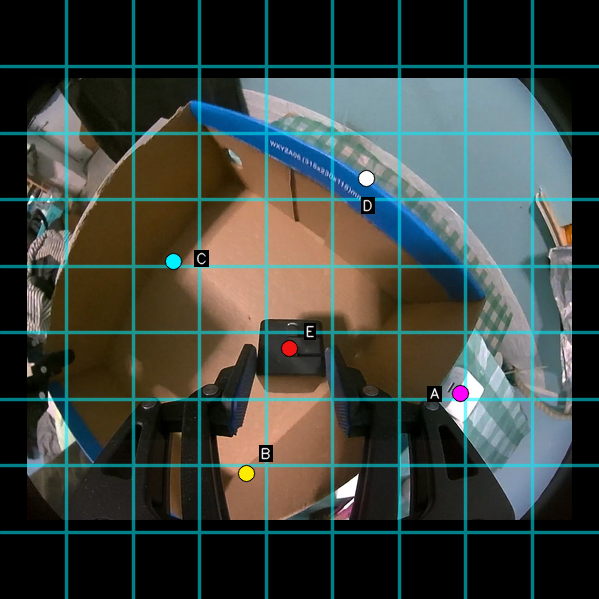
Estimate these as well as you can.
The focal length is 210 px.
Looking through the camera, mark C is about 194 mm away.
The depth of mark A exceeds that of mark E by 38 mm.
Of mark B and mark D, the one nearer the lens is mark D.
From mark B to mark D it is 264 mm.
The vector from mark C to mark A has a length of 334 mm.
